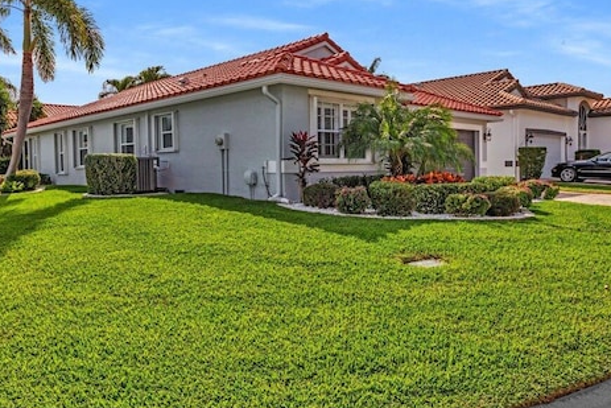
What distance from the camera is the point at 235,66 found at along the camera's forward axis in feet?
54.4

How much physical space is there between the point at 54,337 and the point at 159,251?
2.88 metres

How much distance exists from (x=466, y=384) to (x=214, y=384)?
5.52 ft

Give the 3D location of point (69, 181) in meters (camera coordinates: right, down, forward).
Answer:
(-10.53, -1.00, 21.58)

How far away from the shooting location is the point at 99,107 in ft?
60.2

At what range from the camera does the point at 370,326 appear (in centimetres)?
434

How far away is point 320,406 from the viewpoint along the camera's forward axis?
3124mm

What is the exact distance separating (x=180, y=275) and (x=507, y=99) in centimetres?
2142

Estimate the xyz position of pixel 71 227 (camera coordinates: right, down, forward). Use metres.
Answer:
(-4.21, 0.42, 8.78)

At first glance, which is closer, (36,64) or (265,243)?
(265,243)

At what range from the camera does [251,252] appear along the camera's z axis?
6788mm

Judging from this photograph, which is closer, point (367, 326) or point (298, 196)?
point (367, 326)

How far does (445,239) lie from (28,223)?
7692 millimetres

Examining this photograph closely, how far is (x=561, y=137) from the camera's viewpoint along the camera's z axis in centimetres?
2692

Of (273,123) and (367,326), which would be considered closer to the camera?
(367,326)

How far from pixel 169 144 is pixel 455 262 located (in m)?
11.5

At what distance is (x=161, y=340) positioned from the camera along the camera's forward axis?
4.03 metres

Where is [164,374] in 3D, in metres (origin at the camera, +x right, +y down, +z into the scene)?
(-0.98, 1.18, 3.48)

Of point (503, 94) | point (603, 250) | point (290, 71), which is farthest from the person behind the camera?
point (503, 94)

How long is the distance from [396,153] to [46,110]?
107 feet

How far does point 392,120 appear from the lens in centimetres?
1231

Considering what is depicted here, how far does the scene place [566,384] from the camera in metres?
3.51

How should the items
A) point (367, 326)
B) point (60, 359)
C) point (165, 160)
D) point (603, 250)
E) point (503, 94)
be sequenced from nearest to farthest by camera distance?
point (60, 359)
point (367, 326)
point (603, 250)
point (165, 160)
point (503, 94)
